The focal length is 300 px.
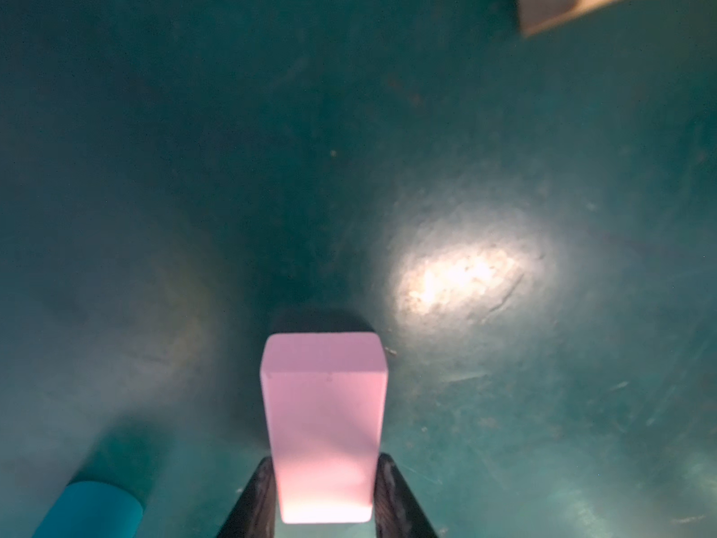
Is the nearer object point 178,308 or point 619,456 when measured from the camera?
point 178,308

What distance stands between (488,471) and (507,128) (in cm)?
11.1

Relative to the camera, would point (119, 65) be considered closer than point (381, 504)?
Yes

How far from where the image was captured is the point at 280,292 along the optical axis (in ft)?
0.248

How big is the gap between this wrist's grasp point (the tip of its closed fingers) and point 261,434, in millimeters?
23

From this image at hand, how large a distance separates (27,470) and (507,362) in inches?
6.74

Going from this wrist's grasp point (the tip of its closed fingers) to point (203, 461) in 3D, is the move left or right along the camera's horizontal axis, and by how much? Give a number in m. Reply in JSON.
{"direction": "left", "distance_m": 0.045}

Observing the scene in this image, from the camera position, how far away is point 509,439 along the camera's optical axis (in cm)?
10.8

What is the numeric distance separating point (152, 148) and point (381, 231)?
0.052m

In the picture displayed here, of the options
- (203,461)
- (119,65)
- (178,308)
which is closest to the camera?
(119,65)

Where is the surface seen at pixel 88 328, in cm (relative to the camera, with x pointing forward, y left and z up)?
(7.3, 7.4, -1.5)

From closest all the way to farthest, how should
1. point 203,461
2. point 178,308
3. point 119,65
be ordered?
point 119,65 → point 178,308 → point 203,461

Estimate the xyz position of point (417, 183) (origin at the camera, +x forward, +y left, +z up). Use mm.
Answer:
(69, -12, 17)

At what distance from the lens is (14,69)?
0.051 meters

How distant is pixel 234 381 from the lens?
0.086 meters

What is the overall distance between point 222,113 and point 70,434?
11.1cm

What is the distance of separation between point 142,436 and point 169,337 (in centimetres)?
4.3

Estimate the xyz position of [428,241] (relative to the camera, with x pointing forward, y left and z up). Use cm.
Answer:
(7.5, -1.6, 0.6)

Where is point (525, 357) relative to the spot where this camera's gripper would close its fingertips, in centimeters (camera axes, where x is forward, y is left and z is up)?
(0.3, -5.9, 3.3)

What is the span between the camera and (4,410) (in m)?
0.081

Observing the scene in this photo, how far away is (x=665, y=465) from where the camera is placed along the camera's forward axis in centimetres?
12.2

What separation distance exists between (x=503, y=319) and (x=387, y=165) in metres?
0.051

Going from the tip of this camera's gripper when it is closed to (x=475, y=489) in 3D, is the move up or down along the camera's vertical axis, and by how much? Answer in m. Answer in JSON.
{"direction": "down", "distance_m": 0.025}

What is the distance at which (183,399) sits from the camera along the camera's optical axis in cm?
8.7

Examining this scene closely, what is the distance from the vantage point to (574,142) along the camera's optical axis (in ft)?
0.227

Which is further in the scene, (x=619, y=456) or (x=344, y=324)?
(x=619, y=456)

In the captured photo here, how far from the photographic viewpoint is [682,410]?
0.357ft
